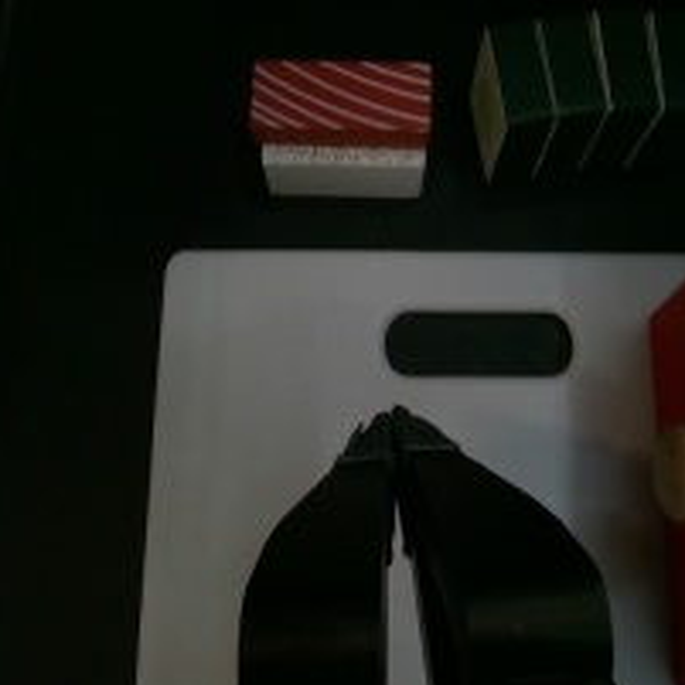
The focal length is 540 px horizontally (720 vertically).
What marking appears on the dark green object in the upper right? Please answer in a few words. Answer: Thin, pale lines
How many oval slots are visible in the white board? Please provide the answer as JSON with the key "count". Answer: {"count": 1}
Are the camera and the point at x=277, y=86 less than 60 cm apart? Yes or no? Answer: Yes.
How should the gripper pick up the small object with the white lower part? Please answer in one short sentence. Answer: It should close gently on opposite sides of the object and lift it straight up.
